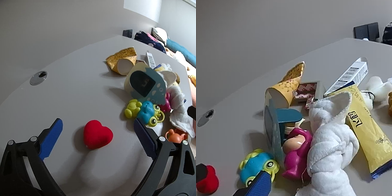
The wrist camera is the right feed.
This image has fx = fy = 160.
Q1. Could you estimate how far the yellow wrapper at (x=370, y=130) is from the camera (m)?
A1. 0.164 metres.

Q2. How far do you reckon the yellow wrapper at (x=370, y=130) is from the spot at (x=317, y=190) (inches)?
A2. 3.6 inches.

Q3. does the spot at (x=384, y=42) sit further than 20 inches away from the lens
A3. Yes.

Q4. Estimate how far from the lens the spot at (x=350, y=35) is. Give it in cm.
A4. 61.0 centimetres.

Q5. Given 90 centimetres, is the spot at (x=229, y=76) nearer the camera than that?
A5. Yes.

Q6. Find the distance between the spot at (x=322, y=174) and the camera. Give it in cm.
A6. 12.8 centimetres.

